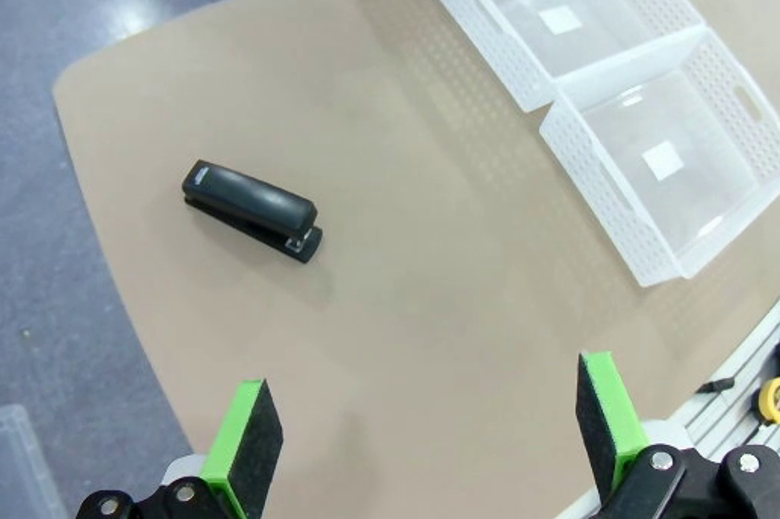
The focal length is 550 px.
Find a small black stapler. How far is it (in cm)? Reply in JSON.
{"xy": [252, 211], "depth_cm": 40.6}
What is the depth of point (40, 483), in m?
1.07
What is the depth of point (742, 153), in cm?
59.2
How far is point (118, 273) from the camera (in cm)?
42.2
